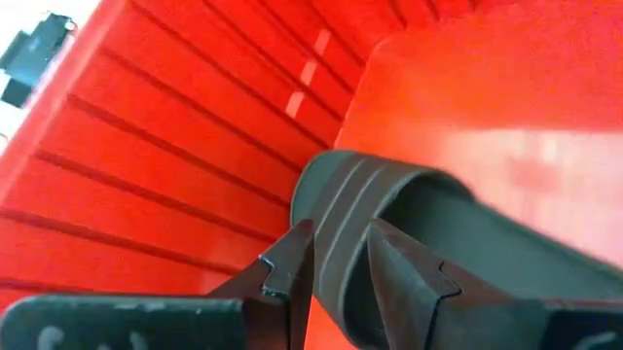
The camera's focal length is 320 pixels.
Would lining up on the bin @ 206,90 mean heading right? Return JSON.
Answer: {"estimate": false}
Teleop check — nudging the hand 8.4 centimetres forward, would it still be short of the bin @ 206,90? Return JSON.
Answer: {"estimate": true}
